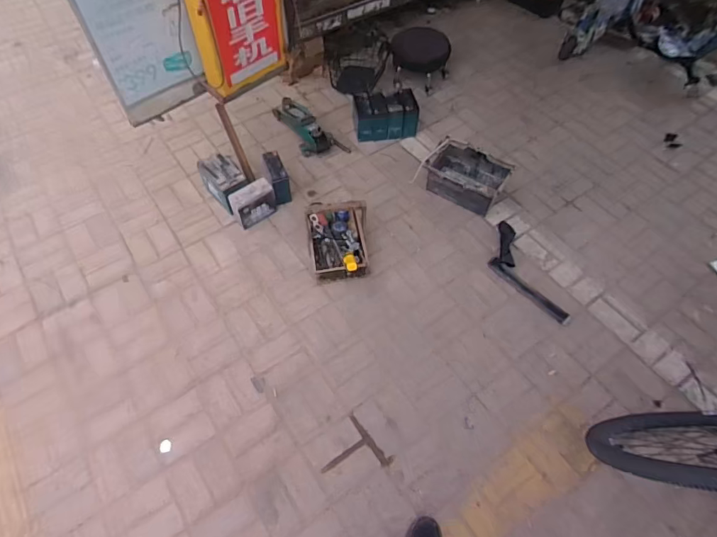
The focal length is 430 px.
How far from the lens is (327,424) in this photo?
1.438 m

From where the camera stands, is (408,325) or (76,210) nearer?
(408,325)

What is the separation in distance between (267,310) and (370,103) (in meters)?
1.046

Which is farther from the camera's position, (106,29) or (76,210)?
(76,210)

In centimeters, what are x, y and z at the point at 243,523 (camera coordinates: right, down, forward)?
(-34.4, 76.4, 128.5)

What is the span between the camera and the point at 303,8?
6.961ft

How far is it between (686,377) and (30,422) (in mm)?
2193

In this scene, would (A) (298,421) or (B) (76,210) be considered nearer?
(A) (298,421)

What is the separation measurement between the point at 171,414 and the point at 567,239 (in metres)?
1.579

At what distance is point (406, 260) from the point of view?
1716 millimetres

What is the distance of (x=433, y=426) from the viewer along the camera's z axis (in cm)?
143.5

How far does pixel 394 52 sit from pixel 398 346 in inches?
59.46

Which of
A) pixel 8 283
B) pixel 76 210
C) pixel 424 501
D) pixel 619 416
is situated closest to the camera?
pixel 424 501

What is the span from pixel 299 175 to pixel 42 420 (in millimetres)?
1346

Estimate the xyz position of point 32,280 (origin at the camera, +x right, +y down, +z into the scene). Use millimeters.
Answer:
(-1288, 49, 1672)

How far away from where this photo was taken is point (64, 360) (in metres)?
1.501

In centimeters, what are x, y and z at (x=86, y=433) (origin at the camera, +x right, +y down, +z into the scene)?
(-87.9, 53.4, 137.0)

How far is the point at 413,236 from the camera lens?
5.899ft

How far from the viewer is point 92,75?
227.0 cm

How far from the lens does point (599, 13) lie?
79.40 inches

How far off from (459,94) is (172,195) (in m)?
1.471

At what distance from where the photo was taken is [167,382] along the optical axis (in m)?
1.480

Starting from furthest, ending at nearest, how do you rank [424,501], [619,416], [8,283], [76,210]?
[76,210], [8,283], [619,416], [424,501]
